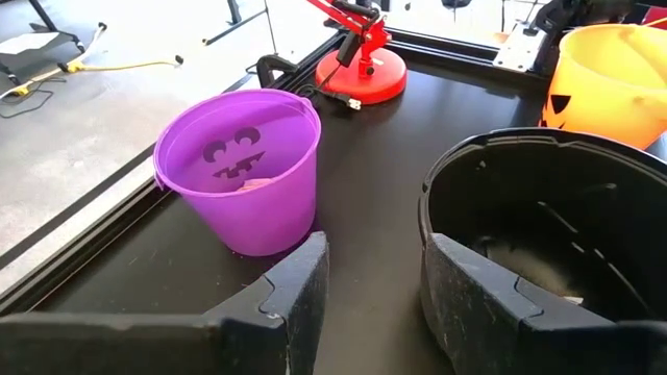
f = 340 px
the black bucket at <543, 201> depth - 28.1 centimetres.
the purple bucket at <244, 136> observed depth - 37.4 centimetres.
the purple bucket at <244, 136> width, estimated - 13.5 centimetres.
